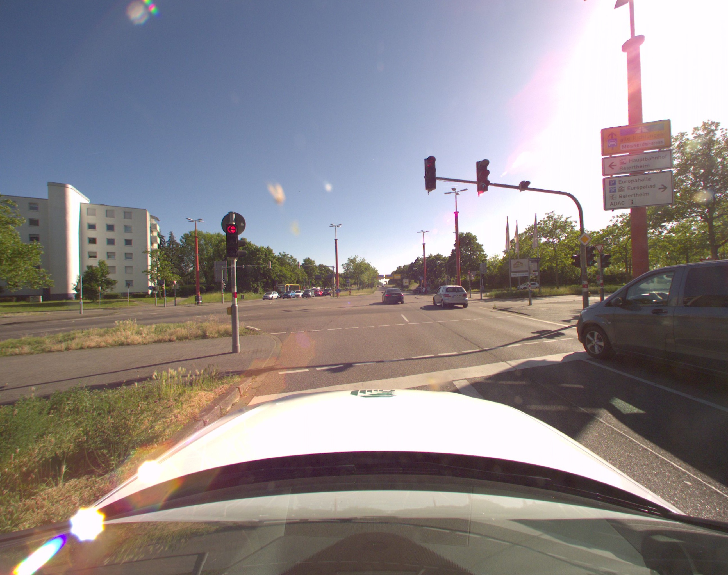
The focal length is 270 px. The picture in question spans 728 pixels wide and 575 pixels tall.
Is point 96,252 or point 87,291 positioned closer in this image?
point 87,291

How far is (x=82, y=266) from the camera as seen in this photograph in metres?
52.0

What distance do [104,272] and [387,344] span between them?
5863 cm

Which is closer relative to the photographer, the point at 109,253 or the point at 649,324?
the point at 649,324

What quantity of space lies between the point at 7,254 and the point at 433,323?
2048 inches

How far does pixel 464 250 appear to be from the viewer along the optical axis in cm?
6374

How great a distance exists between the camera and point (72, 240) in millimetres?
48829

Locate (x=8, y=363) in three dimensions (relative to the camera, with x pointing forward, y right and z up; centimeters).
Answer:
(649, -860, -182)

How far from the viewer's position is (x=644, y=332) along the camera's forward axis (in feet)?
15.3

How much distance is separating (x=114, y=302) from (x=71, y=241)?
16012mm

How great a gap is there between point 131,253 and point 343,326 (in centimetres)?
6563

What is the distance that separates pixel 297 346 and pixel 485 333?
5.90 metres

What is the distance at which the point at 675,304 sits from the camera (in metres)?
4.20

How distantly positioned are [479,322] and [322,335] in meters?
6.76

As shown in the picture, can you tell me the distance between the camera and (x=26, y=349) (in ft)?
25.6

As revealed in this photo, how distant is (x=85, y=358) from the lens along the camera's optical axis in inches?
268

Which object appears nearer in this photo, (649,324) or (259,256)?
(649,324)

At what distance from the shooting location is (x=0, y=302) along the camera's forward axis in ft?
143

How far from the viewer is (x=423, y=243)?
5504 cm

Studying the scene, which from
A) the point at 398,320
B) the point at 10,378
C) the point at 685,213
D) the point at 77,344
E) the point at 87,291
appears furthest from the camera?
the point at 87,291

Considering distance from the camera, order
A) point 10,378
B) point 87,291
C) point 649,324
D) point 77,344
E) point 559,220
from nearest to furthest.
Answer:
point 649,324 < point 10,378 < point 77,344 < point 559,220 < point 87,291

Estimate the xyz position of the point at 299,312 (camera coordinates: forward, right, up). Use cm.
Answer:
(1839, -472, -174)

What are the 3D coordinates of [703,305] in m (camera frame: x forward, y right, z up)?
(3.86, 4.74, -0.27)
